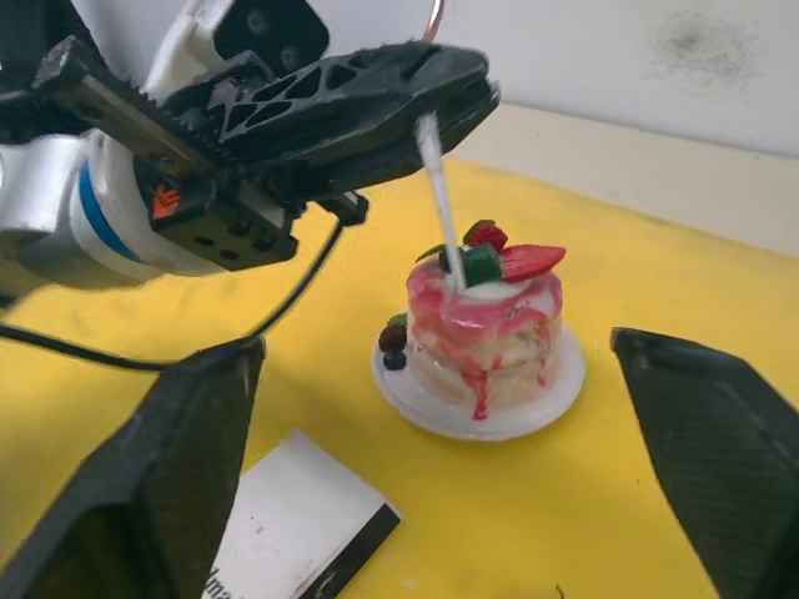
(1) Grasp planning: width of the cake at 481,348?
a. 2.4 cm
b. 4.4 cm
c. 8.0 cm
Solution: c. 8.0 cm
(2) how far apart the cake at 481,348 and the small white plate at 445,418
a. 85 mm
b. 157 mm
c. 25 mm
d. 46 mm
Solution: d. 46 mm
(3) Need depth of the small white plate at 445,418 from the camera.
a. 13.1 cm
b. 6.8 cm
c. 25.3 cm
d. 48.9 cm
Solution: c. 25.3 cm
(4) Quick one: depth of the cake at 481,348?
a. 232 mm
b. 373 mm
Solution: a. 232 mm
